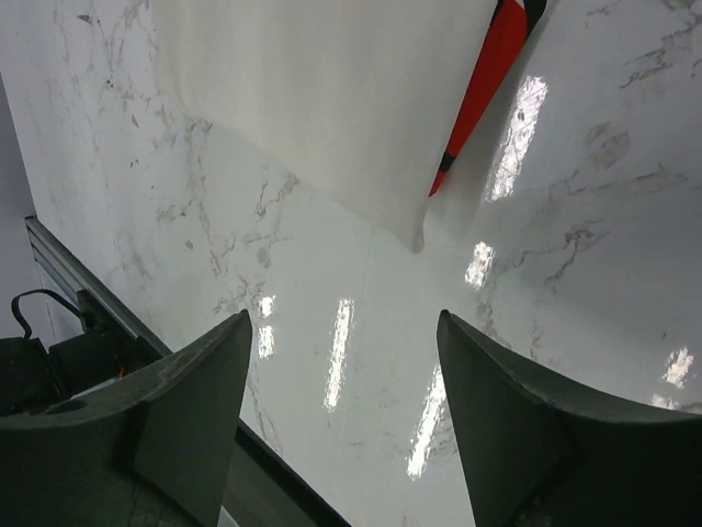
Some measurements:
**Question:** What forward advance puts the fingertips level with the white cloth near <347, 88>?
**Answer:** 2.7 in.

